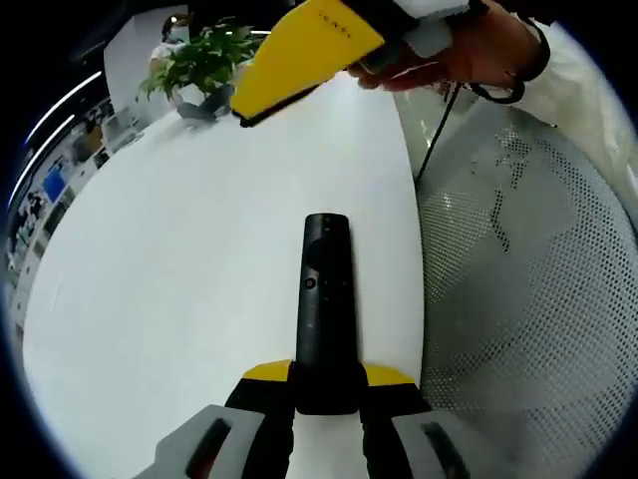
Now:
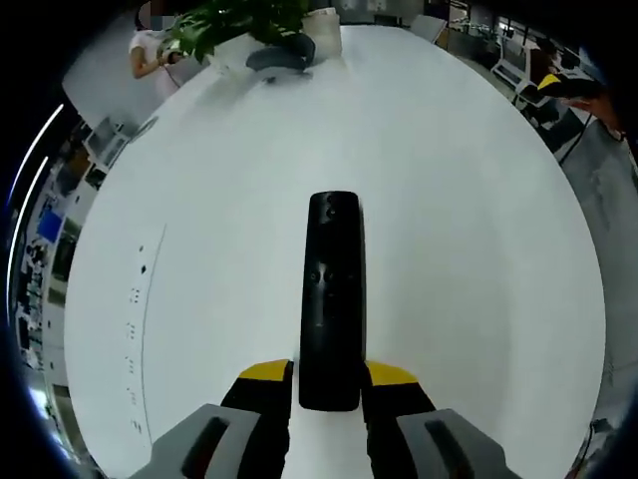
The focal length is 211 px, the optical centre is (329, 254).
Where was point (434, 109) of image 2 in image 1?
[254, 144]
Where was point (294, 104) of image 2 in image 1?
[180, 148]
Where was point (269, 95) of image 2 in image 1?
[181, 138]
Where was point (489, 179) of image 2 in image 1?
[230, 196]
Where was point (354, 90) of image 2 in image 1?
[218, 136]
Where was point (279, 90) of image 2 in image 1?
[188, 134]
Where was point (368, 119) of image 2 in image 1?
[196, 160]
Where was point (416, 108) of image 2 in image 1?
[238, 146]
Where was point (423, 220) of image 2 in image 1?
[156, 226]
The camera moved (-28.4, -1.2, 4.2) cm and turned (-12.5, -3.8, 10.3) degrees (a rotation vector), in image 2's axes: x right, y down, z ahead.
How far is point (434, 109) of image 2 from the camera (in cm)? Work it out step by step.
In image 1: (254, 144)
Lens distortion: too large to triangulate
Estimated depth ≈ 21.5 cm
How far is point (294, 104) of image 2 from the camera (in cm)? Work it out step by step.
In image 1: (180, 148)
Lens distortion: too large to triangulate
Estimated depth ≈ 24.9 cm
